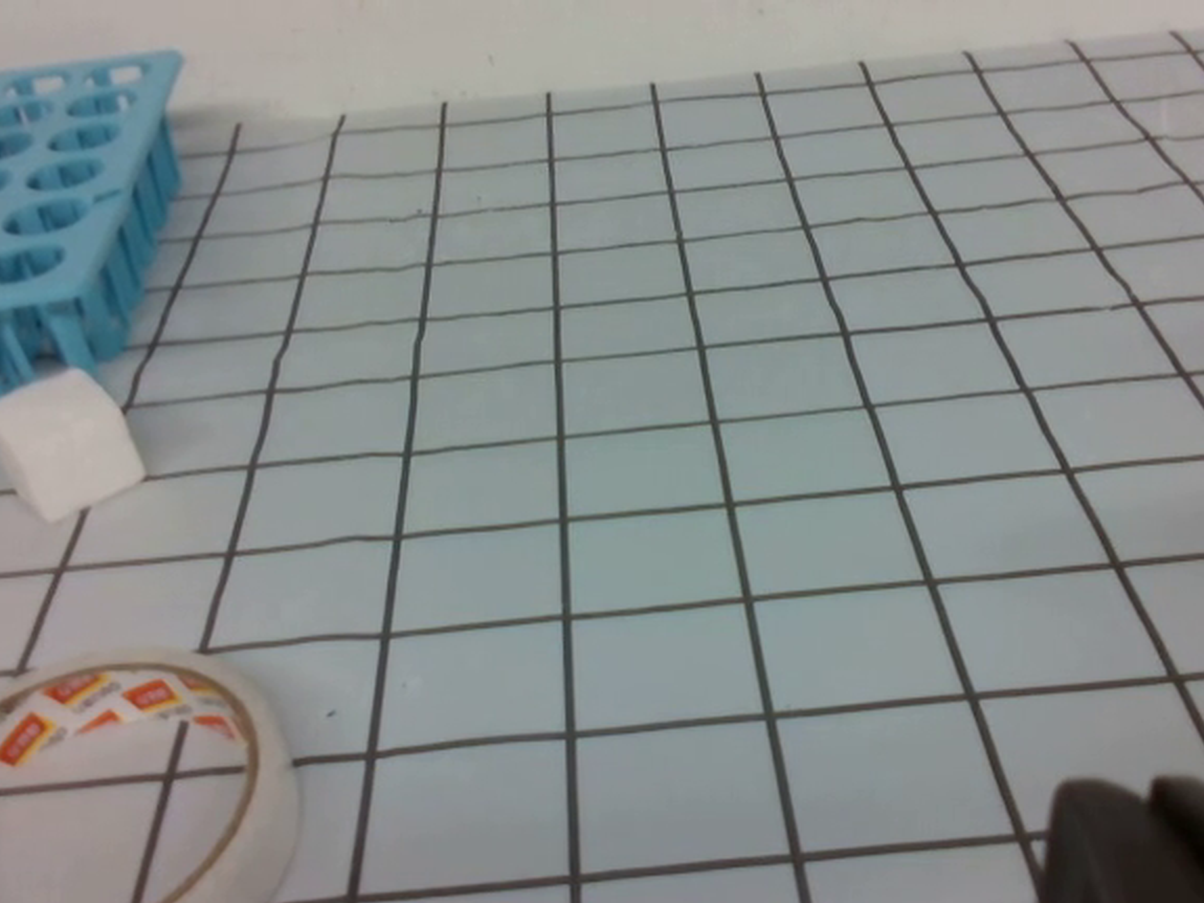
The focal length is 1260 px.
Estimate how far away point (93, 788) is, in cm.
27.2
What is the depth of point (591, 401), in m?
0.367
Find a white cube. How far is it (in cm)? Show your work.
Pixel: (59, 434)
Edges: (36, 384), (92, 504)
Span in the image = √((92 - 36)² + (504 - 384)²) = 132 px
True span ≈ 3.5 cm
Depth = focal length · true span / span in the image = 1260 · 3.5 / 132 = 33.4 cm
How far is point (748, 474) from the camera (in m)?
0.338
